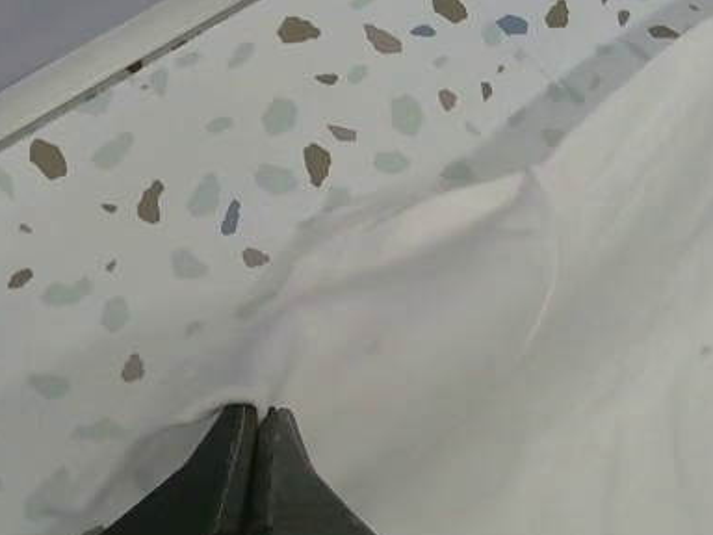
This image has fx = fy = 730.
**Question:** What's the camera's distance to the point at (277,316)? I need it in metres.
**Answer:** That's 0.287 metres.

**Question:** Can you tell me which is farther away, the point at (637,275) or the point at (270,528)?
**Answer:** The point at (637,275), by depth.

**Question:** Depth estimate for the point at (227,502), please. I need it in metres.
**Answer:** The point at (227,502) sits about 0.091 metres away.

**Question:** Quick one: depth of the point at (414,398)? I need it in metres.
**Answer:** Roughly 0.285 metres from the viewpoint.

**Question:** Guess how far the point at (333,17) is from the lens. I need it in metres.
**Answer:** Approximately 0.348 metres.

**Question:** Range to the point at (36,179)? I need it in metres.
**Answer:** Around 0.292 metres.

